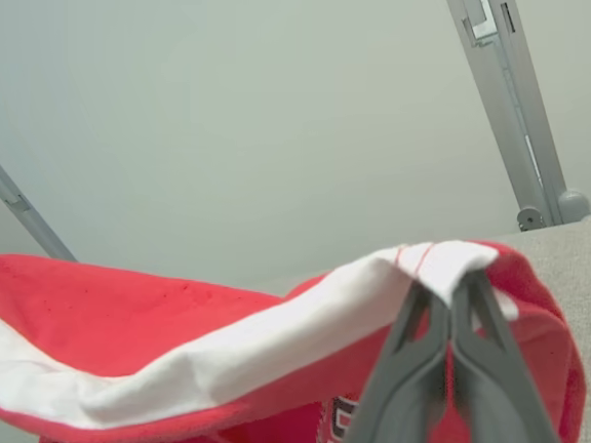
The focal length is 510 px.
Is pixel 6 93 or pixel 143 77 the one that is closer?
pixel 143 77

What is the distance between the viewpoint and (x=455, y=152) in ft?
2.215

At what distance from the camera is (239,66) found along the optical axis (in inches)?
30.74

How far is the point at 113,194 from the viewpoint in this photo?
1.082 metres

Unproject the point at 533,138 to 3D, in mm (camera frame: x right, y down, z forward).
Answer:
(309, -110, 617)

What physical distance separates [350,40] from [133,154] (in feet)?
1.599

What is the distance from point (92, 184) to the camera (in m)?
1.094

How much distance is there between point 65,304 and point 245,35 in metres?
0.554

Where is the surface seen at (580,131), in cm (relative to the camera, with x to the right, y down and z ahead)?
(35.9, -11.7, 58.4)

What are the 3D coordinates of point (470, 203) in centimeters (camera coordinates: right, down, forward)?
(25.1, -2.6, 70.1)

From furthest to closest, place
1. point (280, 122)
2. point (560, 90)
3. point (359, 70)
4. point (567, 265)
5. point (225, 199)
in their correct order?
point (225, 199) > point (280, 122) > point (359, 70) > point (560, 90) > point (567, 265)

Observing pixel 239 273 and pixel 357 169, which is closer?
pixel 357 169

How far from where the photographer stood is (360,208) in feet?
2.630

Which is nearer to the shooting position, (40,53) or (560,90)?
(560,90)

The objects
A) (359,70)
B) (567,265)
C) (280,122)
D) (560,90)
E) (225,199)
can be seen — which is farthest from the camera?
(225,199)

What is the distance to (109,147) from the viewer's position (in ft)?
3.329

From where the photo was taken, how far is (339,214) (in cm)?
83.0

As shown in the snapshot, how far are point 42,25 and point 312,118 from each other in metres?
0.477

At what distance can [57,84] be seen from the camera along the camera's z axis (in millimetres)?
991

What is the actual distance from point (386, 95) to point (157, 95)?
0.391 metres

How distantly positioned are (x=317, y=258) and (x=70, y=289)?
63.4 centimetres

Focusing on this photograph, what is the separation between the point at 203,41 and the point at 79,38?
0.236 metres

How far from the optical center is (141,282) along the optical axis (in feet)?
0.928
